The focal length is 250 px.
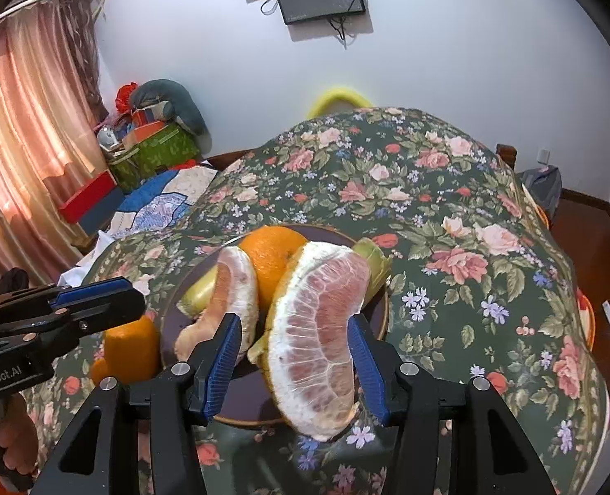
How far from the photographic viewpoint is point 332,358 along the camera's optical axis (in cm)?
12.7

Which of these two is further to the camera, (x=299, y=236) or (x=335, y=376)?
(x=299, y=236)

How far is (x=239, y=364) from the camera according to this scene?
175mm

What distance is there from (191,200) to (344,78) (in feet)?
3.175

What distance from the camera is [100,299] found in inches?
3.79

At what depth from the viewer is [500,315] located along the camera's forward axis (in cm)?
15.9

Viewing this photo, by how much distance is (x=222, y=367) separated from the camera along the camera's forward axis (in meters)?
0.082

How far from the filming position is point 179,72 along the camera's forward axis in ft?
3.944

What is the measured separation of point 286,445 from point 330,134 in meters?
0.503

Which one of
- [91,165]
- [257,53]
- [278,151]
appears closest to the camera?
[278,151]

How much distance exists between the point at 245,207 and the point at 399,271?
0.299 m

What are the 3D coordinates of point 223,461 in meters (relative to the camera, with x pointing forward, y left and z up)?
(0.117, 0.052, -0.140)

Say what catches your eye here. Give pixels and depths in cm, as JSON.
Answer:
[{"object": "larger pomelo wedge", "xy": [321, 331], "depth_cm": 13.0}]

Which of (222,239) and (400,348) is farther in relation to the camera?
(222,239)

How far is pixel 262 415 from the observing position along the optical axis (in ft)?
0.432

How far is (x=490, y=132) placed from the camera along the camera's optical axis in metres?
1.014

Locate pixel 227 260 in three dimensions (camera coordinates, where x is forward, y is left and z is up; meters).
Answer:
(0.160, 0.050, -0.008)

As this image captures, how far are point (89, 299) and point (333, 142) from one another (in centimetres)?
46.2
